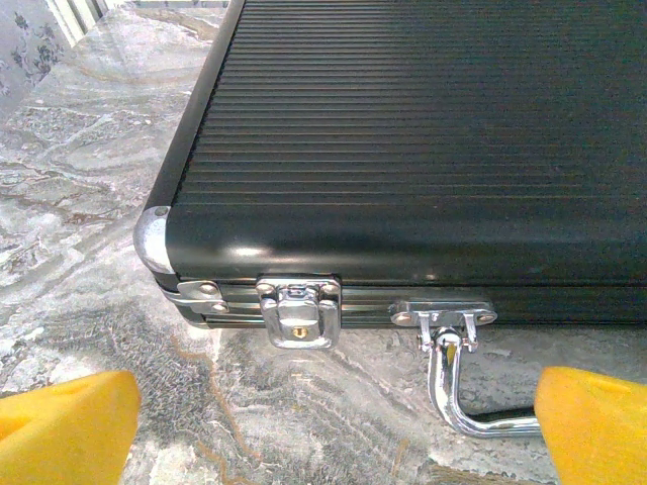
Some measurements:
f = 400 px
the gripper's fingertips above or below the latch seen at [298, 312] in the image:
below
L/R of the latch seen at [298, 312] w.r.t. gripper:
left
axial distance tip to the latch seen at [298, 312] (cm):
4
